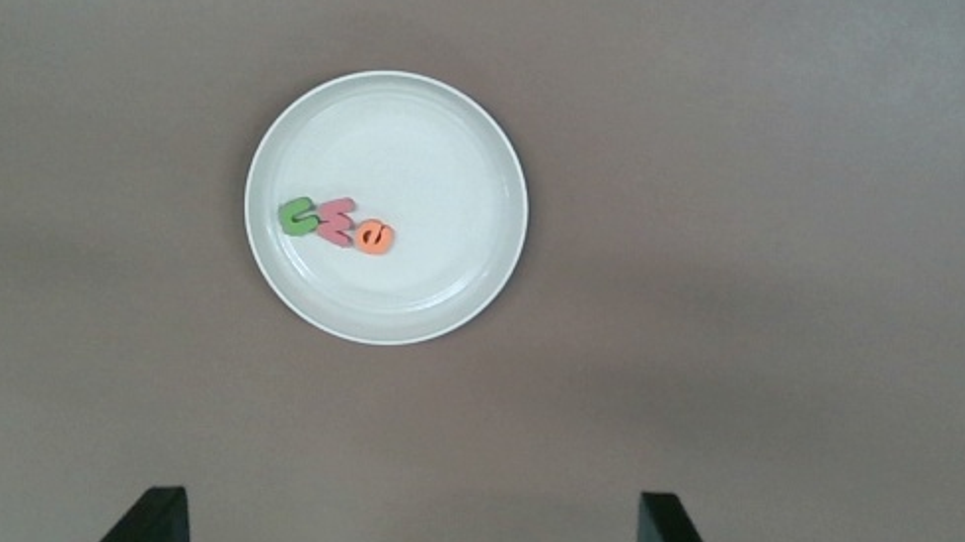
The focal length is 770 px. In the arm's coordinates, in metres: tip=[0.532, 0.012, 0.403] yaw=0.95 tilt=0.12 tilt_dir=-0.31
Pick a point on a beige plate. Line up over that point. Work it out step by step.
Beige plate: pixel (478, 150)
Spot straight below the gripper: (430, 189)
Offset right in the image ≈ 0.035 m
Offset up in the image ≈ 0.028 m
Image right, in the arm's axes = (cos(yaw), sin(yaw)) = (cos(0.95), sin(0.95)) = (0.582, 0.813)
Image up, in the arm's axes = (-sin(yaw), cos(yaw)) = (-0.813, 0.582)
Move = offset right × image right + offset up × image up = 0.035 × (0.582, 0.813) + 0.028 × (-0.813, 0.582) = (-0.002, 0.045) m
Target = tip + move = (0.532, 0.012) + (-0.002, 0.045) = (0.530, 0.057) m
Length of the move = √((-0.002)² + 0.045²) = 0.045 m
Lined up before moving (within 0.02 m)? 0.045 ≥ 0.02, so no
